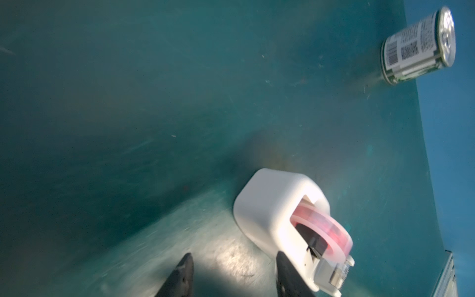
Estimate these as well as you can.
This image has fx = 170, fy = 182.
**The metal can: lateral and vertical shift needed to align the TCP? Tell me briefly.**
Translate 0.246 m right and 0.101 m up.

**Estimate the distance between the fingertips and the white tape dispenser. Tell me briefly.**
I'd put it at 0.034 m.

**Camera distance of the metal can? Tell me briefly.**
It's roughly 0.224 m from the lens.

